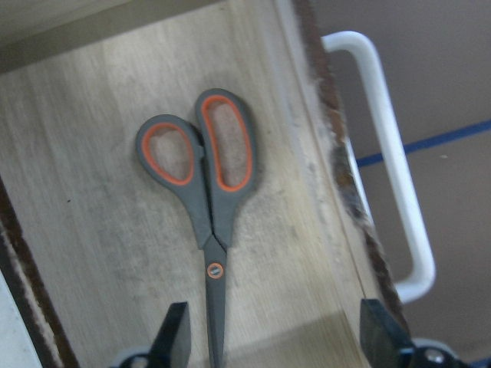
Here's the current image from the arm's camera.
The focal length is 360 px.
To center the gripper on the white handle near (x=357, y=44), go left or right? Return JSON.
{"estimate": "right"}
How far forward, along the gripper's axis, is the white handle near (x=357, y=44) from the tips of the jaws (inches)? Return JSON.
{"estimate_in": 2}
